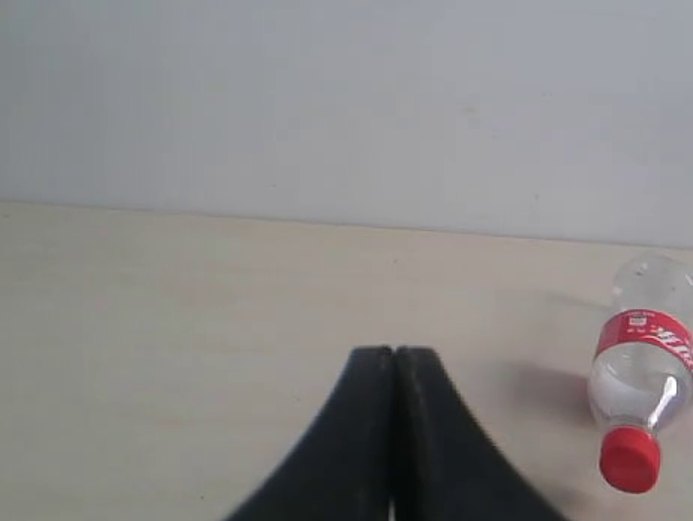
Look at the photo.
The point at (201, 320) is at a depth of 547 mm.
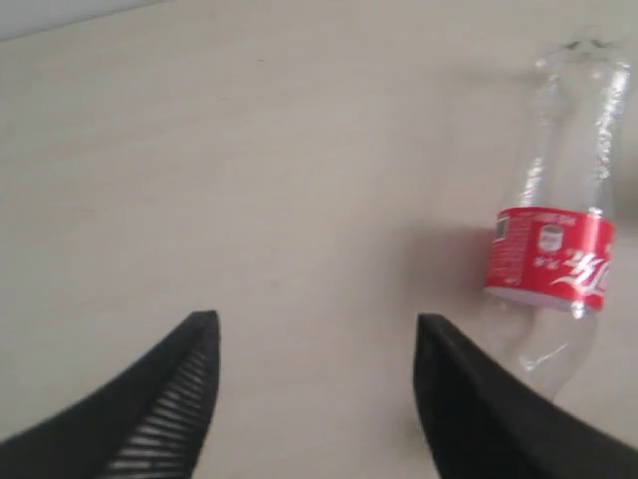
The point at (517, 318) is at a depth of 310 mm.
